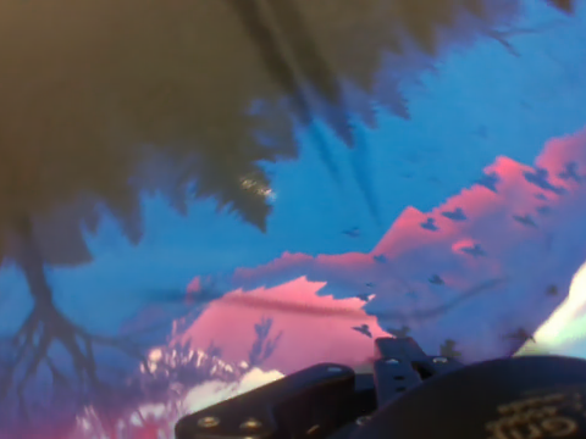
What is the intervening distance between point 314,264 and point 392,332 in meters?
0.07

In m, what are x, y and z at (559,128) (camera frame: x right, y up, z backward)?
(0.193, 0.066, -0.399)

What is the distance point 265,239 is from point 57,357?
0.16 m

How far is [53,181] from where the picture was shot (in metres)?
0.40

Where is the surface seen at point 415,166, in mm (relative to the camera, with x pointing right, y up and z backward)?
(89, 38, -397)

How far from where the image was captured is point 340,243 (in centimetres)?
39.1

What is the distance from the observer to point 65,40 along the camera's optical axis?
15.87 inches

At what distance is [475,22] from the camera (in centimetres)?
40.6

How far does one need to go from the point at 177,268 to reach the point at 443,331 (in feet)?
0.63

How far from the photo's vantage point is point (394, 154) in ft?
1.30

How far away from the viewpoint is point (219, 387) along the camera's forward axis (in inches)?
15.12

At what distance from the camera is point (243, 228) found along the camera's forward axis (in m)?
0.39

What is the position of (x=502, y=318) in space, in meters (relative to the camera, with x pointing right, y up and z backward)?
(0.147, -0.070, -0.387)

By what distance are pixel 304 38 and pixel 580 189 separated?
227mm

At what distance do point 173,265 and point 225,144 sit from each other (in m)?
0.09

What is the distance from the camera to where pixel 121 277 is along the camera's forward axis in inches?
15.33

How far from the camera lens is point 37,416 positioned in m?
0.38

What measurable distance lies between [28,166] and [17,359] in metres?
0.13
